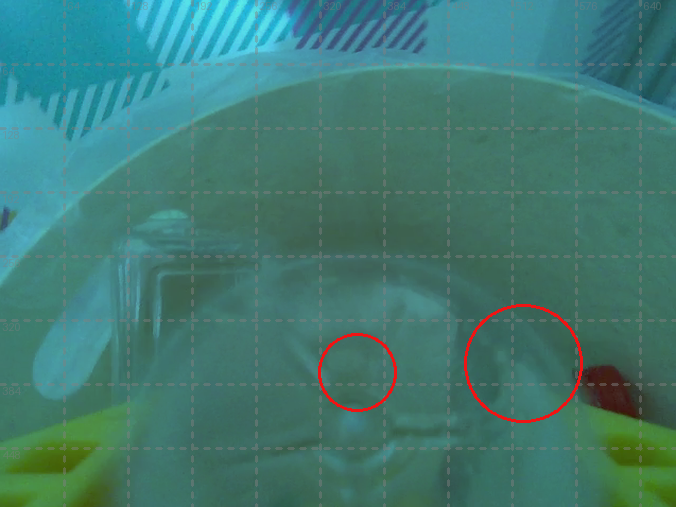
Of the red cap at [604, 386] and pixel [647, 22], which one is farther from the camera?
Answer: Pixel [647, 22].
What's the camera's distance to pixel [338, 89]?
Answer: ~17.0 cm.
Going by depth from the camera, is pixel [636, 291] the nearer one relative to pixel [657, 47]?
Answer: Yes.
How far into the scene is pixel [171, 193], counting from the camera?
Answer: ~17.1 cm.
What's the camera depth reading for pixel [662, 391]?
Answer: ~17.3 cm.
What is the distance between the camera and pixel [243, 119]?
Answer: ~16.9 cm.
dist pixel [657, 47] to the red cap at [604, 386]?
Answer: ~25.2 cm.
